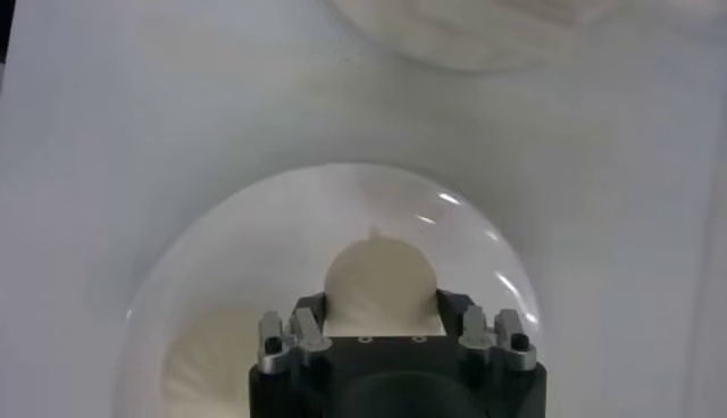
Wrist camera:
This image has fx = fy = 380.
point (361, 92) depth (from camera) (mm): 295
deeper of point (307, 193) and point (461, 184): point (461, 184)
line length point (549, 314) to point (307, 193) (mm): 237
point (636, 334) depth from viewpoint (mm): 354
point (118, 174) compared to point (663, 101), nearer: point (118, 174)
